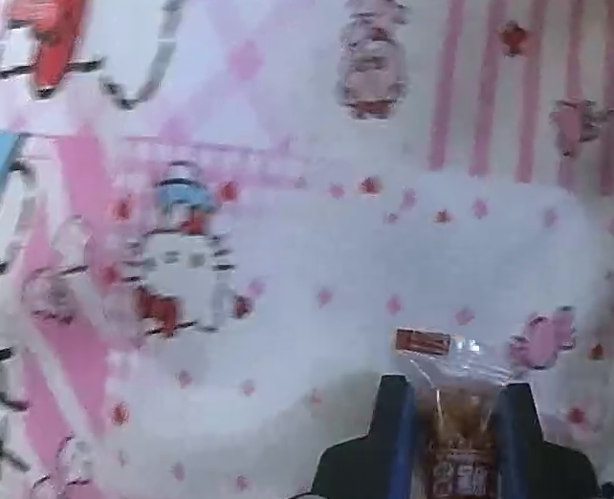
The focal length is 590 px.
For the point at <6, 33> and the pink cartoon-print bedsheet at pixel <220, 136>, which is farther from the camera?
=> Looks like the point at <6, 33>.
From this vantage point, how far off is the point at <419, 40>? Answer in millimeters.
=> About 123 millimeters from the camera.
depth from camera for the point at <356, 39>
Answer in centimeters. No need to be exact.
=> Approximately 12 centimeters.
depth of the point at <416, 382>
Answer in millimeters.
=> Approximately 123 millimeters.
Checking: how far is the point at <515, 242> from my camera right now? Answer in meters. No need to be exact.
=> Approximately 0.12 meters.
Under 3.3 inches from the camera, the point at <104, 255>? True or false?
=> False
